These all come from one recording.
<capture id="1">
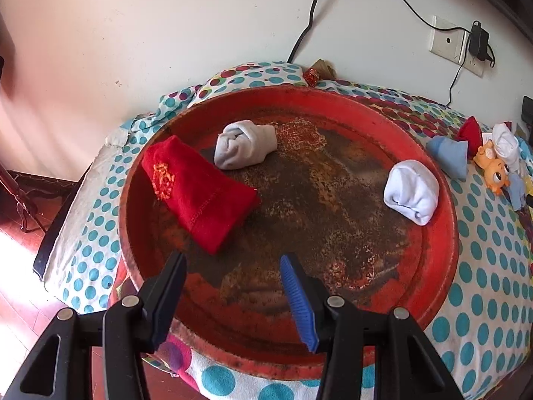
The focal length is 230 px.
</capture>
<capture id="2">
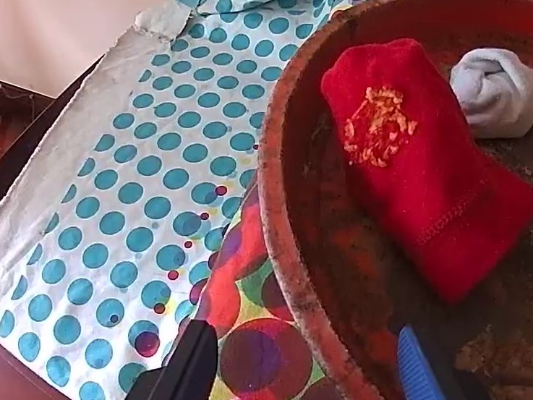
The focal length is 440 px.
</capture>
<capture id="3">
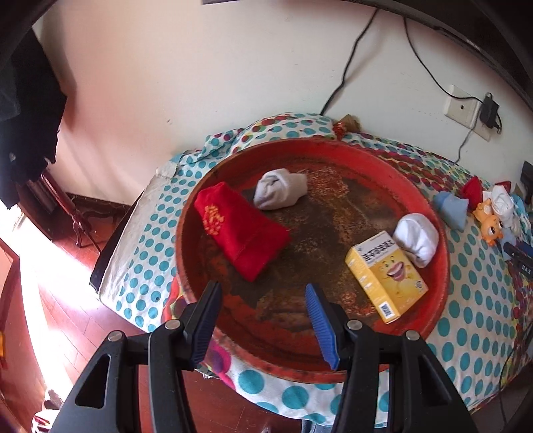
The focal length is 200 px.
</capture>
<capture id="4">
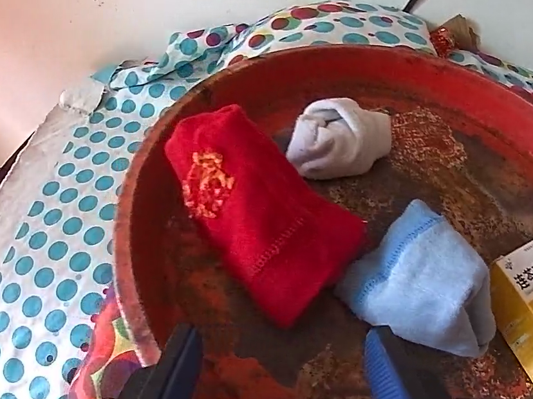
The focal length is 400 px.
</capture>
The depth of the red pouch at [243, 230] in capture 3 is 19.0 centimetres.
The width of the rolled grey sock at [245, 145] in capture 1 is 4.8 centimetres.
